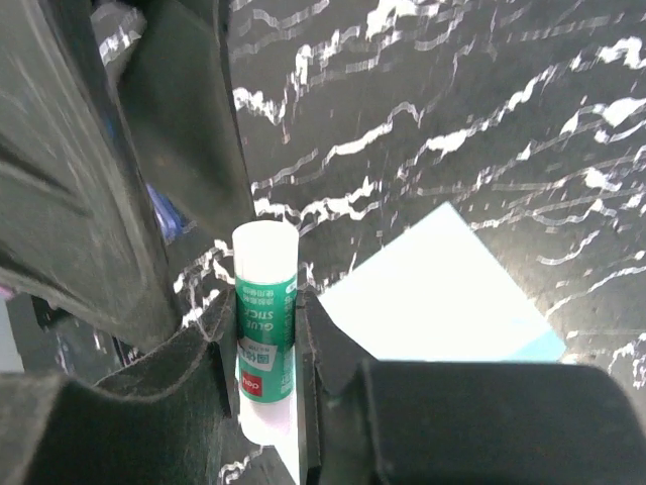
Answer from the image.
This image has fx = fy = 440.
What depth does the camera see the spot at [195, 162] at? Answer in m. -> 0.161
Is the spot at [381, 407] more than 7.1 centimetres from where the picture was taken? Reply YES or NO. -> NO
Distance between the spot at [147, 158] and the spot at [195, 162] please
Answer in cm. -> 1.9
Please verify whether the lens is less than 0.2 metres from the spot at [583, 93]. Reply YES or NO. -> NO
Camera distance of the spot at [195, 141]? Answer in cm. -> 15.9
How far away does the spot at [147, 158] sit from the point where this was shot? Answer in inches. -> 6.4
